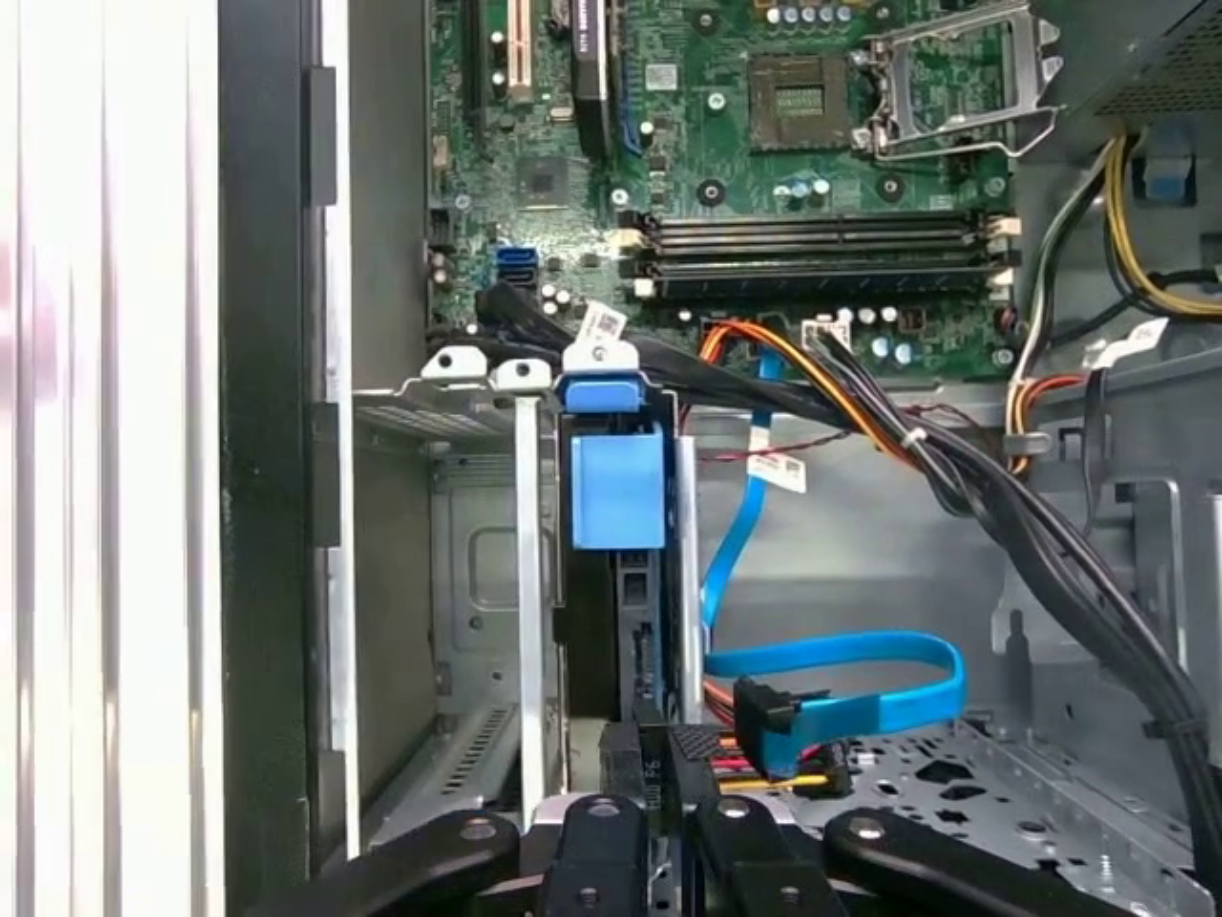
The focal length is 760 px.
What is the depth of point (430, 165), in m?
0.321
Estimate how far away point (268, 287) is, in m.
0.162
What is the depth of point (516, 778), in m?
0.238
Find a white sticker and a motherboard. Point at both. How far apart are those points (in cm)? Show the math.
White sticker: at (604, 323), depth ≈ 24.4 cm
Motherboard: at (663, 161), depth ≈ 31.9 cm
Difference across the image ≈ 8.7 cm
Depth difference = 31.9 - 24.4 = 7.5 cm
Straight-line distance = √(difference across the image² + depth difference²) = √(8.7² + 7.5²) = 11.5 cm
